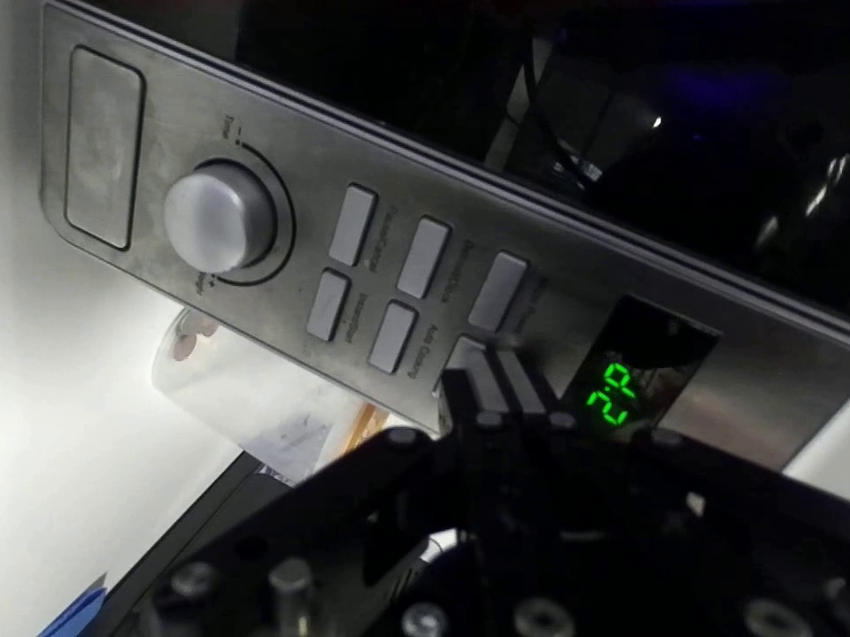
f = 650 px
1. If I poke the round knob on its right side, will it slide toward the centre of the photo?
no
2. Moving the display only sideways to close the gap with the round knob, does it go left or right?
left
3. Would the display sit on the right once the photo is rotated through 180 degrees?
no
